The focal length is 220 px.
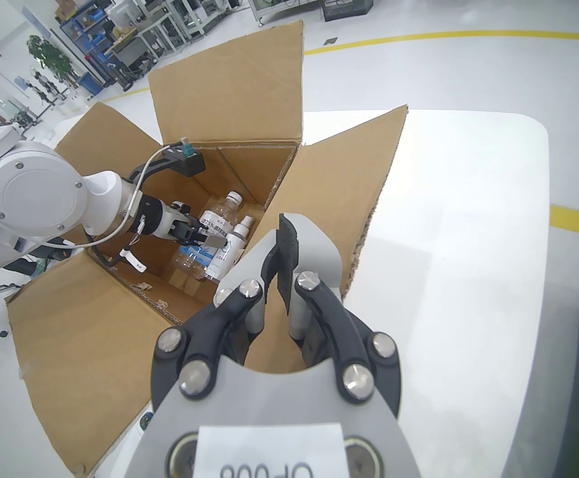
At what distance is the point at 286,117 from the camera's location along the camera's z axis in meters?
0.24

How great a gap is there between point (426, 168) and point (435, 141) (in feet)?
0.21

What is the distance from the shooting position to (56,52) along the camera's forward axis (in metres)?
3.71

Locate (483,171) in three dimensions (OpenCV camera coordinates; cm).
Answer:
(30.9, -9.0, 30.6)

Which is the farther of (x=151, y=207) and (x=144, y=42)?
(x=144, y=42)

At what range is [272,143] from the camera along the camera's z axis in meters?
0.28

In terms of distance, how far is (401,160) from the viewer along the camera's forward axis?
37.2 centimetres

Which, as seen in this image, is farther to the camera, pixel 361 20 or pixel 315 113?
pixel 361 20

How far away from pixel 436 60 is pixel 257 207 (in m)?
1.77

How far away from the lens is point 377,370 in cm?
6.1

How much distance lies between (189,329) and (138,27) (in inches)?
229.69

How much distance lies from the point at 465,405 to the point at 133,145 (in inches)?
22.74

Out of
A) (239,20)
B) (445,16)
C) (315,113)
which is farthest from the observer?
(239,20)

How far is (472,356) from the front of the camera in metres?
0.22

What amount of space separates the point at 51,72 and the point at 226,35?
152.82 inches

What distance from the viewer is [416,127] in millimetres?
392

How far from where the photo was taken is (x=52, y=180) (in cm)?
18.0

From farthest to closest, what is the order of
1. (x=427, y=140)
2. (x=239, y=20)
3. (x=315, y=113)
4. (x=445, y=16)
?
(x=239, y=20) → (x=445, y=16) → (x=315, y=113) → (x=427, y=140)

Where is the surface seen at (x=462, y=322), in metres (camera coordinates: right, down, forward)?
(0.214, 0.107, 0.238)

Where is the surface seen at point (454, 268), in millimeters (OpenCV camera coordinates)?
(225, 49, 267)

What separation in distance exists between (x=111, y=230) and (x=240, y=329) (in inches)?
10.40

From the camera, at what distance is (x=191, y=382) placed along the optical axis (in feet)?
0.17

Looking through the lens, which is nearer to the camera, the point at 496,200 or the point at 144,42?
the point at 496,200
